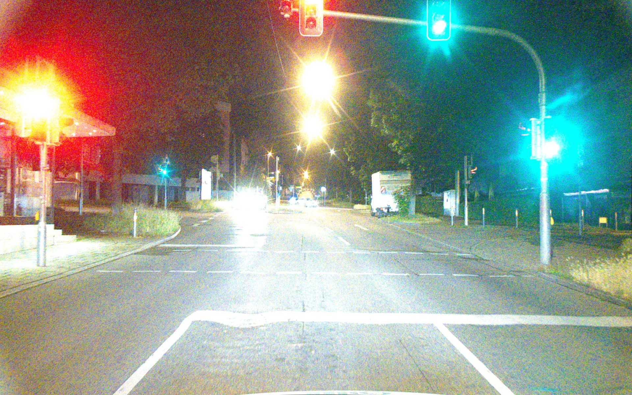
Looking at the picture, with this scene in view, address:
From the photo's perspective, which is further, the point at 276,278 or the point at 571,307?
the point at 276,278

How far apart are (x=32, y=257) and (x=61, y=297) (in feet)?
14.0

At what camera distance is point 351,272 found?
10531mm

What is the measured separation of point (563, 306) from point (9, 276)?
29.6ft

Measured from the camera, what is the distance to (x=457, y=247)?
640 inches

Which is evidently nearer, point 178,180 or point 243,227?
point 243,227

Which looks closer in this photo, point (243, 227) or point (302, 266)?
point (302, 266)

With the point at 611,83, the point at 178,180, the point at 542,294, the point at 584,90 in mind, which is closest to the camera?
the point at 542,294

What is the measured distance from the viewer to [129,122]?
2298cm

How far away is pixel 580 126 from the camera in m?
36.5

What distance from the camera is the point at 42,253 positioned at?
39.8 ft

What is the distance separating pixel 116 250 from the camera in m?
13.3

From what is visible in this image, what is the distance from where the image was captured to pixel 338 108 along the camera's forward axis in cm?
4805

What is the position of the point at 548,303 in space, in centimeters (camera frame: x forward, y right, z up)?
(779, 333, -153)

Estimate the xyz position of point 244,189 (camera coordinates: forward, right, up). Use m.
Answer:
(73.87, -10.69, 0.61)

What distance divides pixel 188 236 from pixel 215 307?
12.0 meters

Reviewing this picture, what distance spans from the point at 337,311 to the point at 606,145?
3199 cm

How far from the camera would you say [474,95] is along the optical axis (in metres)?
29.0

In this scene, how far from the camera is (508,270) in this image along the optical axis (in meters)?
11.2

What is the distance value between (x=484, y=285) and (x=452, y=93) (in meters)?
20.7

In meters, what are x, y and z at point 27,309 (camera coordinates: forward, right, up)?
(6.94, -3.84, -1.43)

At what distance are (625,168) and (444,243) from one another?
1984cm

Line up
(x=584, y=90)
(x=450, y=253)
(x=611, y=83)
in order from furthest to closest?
(x=584, y=90), (x=611, y=83), (x=450, y=253)
